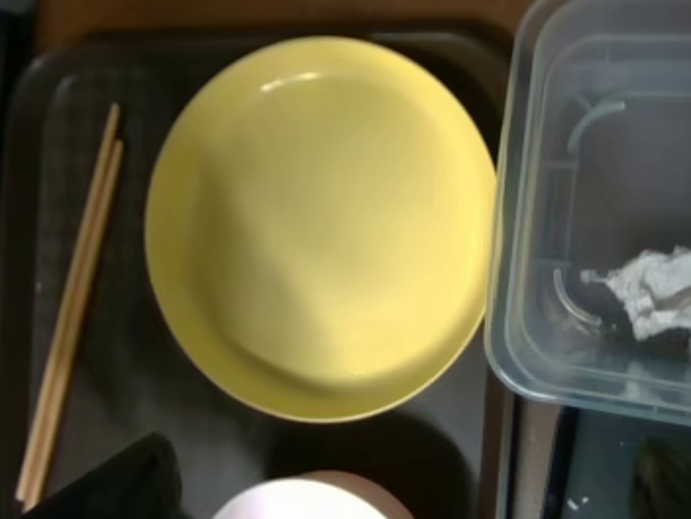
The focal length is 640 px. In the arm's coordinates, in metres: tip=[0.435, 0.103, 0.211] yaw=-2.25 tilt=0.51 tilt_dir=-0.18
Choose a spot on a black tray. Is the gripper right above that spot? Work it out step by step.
Black tray: at (426, 449)
Where the gripper would land: (490, 372)
Error right in the image ≈ -0.044 m
Error up in the image ≈ -0.056 m
Image right, in the arm's axes = (cos(yaw), sin(yaw)) = (cos(-2.25), sin(-2.25)) = (-0.628, -0.778)
Image up, in the arm's axes = (-sin(yaw), cos(yaw)) = (0.778, -0.628)
Move = error right × image right + error up × image up = -0.044 × (-0.628, -0.778) + (-0.056) × (0.778, -0.628) = (-0.016, 0.069) m
Target = tip + move = (0.435, 0.103) + (-0.016, 0.069) = (0.419, 0.172) m
Distance to move = √((-0.016)² + 0.069²) = 0.071 m
Lined up (within 0.02 m)? 0.071 ≥ 0.02, so no
